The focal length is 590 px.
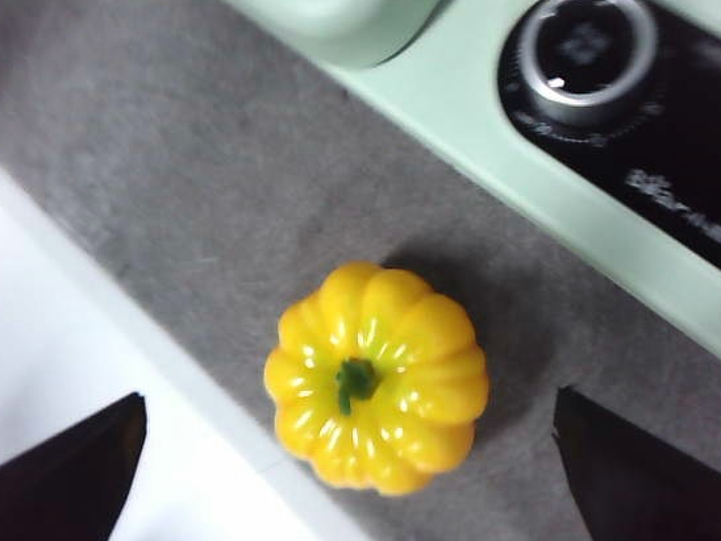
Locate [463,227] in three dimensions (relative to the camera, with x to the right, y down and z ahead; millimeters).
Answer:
(42, -18, 243)

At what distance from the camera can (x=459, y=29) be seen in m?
0.189

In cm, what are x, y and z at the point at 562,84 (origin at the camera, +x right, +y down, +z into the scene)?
(5.4, -5.0, 16.0)

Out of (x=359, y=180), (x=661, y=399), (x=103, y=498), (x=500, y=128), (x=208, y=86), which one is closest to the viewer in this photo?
(x=103, y=498)

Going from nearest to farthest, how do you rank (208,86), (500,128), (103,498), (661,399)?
(103,498)
(500,128)
(661,399)
(208,86)

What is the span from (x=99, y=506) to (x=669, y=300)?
15.0cm

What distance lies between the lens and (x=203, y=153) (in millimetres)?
286

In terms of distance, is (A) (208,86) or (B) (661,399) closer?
(B) (661,399)

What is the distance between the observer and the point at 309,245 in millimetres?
266

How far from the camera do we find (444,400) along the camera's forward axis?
0.629 feet

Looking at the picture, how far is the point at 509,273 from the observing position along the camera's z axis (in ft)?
0.774

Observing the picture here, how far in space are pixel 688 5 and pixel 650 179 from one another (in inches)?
1.95

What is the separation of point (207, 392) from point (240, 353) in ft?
0.086

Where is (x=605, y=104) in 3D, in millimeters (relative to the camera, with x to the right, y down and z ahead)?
(65, -44, 159)

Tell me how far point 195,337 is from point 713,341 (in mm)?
213

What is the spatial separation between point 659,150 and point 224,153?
189 mm

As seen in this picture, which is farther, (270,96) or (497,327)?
(270,96)

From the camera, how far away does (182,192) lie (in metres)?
0.290

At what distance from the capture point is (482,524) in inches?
9.34

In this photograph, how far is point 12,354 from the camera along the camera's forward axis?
1.062 ft

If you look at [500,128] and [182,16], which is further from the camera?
[182,16]

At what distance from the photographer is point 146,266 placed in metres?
0.296

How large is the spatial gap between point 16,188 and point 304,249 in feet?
0.589
